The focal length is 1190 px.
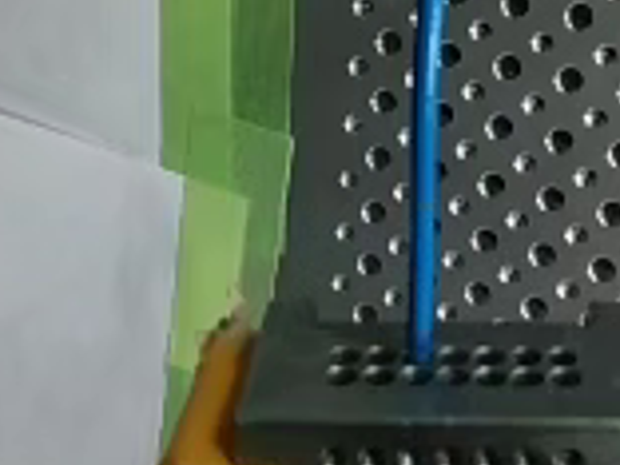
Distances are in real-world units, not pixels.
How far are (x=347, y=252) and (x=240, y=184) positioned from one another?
45 mm

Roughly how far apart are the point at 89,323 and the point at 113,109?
0.312ft

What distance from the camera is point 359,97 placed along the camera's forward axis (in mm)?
392

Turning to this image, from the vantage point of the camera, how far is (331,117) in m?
0.399

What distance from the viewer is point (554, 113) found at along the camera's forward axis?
36.5 cm

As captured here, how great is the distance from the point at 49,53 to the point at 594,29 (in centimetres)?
20.1

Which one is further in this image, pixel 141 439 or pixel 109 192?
pixel 141 439

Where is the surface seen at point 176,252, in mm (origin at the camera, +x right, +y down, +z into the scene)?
(-49, 7, 450)

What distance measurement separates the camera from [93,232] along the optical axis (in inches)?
18.39

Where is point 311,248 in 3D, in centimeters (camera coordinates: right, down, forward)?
(0.1, 0.6, 42.3)

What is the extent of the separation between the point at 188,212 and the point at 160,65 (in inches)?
2.15

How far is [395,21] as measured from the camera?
0.377 meters

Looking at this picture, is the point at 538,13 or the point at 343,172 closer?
the point at 538,13

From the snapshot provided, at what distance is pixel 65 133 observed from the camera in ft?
1.489

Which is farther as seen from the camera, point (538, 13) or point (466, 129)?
point (466, 129)

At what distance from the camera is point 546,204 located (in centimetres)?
37.9

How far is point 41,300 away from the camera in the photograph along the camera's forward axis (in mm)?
495

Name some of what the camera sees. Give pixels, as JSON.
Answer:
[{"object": "blue cable", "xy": [439, 33]}, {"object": "grey connector", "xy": [455, 395]}]
